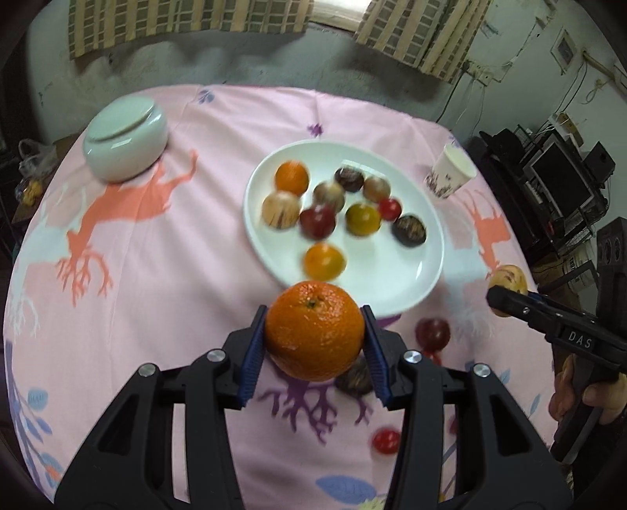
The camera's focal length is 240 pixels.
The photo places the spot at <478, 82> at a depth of 76.7 cm.
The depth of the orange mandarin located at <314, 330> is 9.4 cm.
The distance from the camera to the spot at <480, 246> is 34.8 cm.
